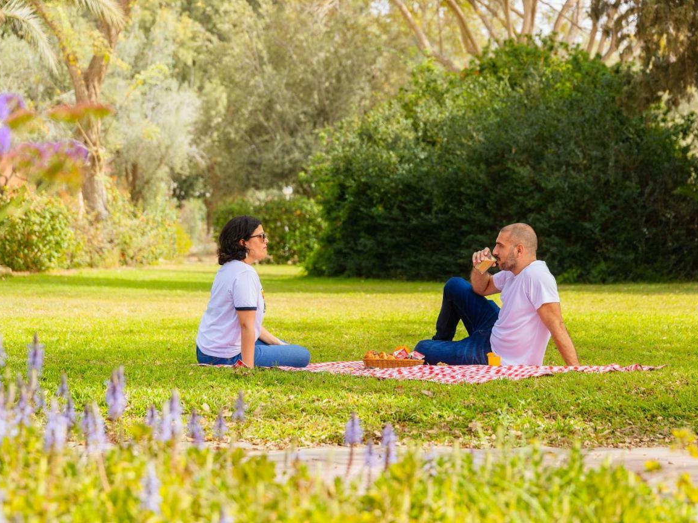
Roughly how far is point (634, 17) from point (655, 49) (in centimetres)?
209

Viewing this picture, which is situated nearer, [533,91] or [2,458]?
[2,458]

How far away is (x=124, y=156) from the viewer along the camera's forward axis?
76062 millimetres

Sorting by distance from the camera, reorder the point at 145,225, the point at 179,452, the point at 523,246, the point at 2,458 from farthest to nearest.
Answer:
the point at 145,225, the point at 523,246, the point at 179,452, the point at 2,458

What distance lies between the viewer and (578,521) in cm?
538

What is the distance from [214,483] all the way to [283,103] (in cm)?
6947

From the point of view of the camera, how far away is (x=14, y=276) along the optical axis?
42.0 m

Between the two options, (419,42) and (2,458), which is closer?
(2,458)

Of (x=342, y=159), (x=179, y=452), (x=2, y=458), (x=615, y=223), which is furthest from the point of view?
(x=342, y=159)

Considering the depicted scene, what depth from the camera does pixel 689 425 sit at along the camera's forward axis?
1107cm

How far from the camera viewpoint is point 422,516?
5.42 metres

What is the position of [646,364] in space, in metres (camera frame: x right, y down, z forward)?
(2.63, 0.91, 16.75)

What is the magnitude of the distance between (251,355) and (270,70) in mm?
62480

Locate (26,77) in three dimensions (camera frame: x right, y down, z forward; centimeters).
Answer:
(-1106, -633, 6526)

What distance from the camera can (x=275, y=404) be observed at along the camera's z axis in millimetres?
11550

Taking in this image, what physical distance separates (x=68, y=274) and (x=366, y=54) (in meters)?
30.8

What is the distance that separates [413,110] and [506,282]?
3691cm

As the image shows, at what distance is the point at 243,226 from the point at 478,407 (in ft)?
9.80

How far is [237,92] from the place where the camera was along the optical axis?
7709 centimetres

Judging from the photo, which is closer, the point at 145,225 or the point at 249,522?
the point at 249,522

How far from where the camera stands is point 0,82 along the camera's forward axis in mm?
62672

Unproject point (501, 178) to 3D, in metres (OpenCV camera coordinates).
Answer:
(3.41, -1.85, 42.51)

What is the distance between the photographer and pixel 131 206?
57420mm
